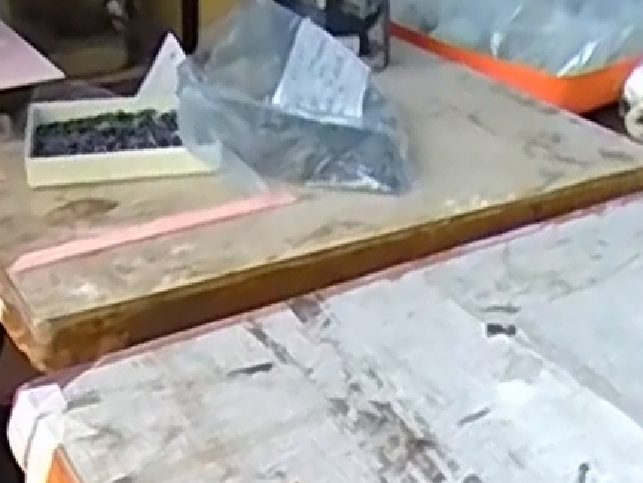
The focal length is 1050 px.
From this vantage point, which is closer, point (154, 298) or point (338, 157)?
point (154, 298)

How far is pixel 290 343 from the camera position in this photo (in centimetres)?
58.7

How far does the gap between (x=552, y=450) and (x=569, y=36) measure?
0.686 meters

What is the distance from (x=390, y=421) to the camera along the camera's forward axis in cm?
52.6

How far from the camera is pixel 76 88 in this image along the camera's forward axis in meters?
0.911

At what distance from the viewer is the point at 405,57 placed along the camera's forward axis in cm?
100.9

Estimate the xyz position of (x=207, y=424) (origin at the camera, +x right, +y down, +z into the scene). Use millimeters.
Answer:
(-57, 91, 525)

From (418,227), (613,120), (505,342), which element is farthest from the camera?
(613,120)

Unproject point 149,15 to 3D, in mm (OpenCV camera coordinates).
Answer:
(-167, -219, 1021)

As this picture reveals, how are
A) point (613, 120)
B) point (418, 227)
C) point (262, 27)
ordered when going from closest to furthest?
point (418, 227)
point (262, 27)
point (613, 120)

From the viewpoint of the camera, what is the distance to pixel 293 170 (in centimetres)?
75.0

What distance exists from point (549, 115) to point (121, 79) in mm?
399

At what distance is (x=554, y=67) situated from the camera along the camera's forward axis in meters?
1.044

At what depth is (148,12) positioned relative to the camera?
1026mm

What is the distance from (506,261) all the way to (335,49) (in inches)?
10.42

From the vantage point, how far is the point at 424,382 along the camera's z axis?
21.82 inches

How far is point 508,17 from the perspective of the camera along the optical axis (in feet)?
3.693

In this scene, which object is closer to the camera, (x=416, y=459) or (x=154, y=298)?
(x=416, y=459)

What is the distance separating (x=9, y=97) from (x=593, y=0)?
0.589m

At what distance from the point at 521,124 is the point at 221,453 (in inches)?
18.49

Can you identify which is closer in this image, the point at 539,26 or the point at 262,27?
the point at 262,27

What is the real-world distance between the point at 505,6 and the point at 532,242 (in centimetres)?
49.6

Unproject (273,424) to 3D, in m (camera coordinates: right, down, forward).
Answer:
(-0.024, 0.091, 0.524)
